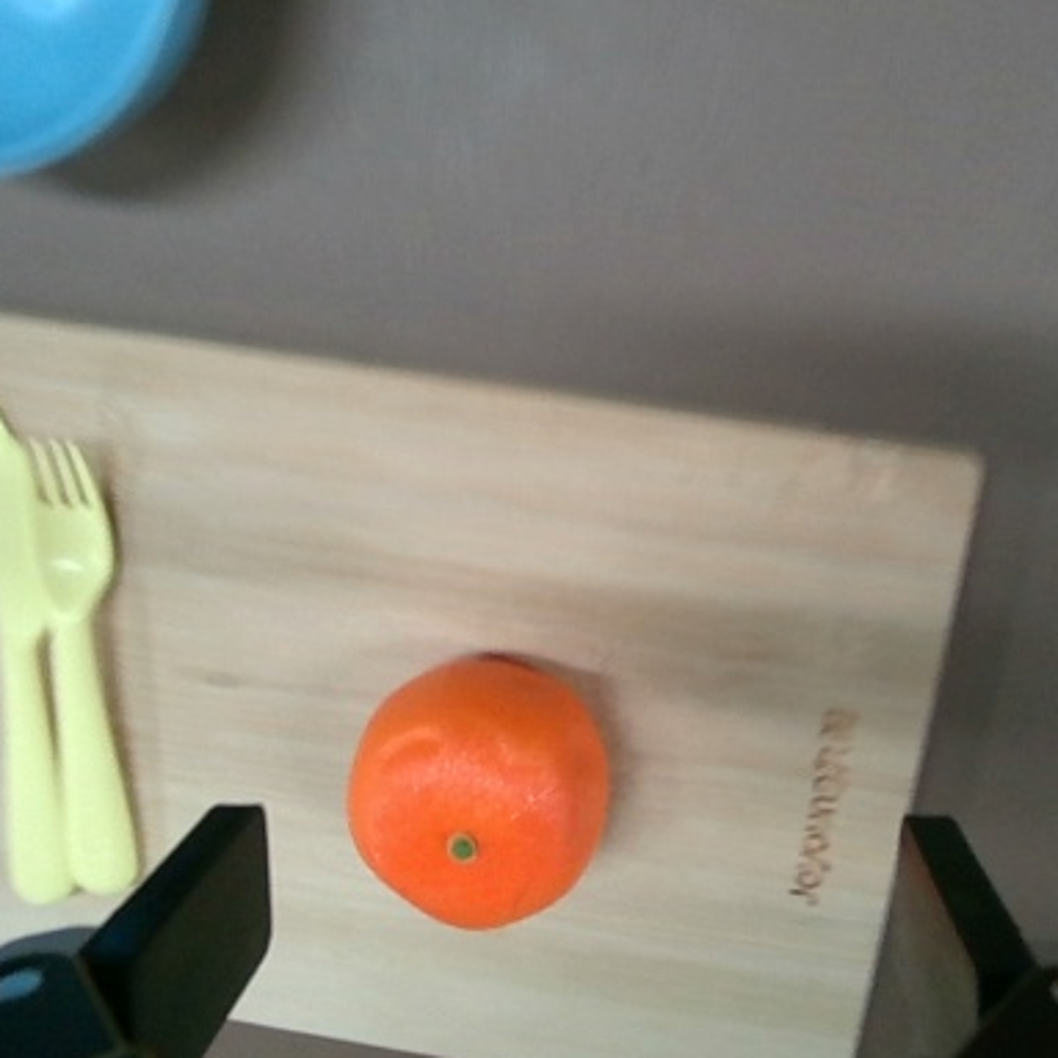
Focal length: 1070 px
estimated depth of the orange near (476, 791) ... 29 cm.
the orange near (476, 791) measured width ... 7 cm.
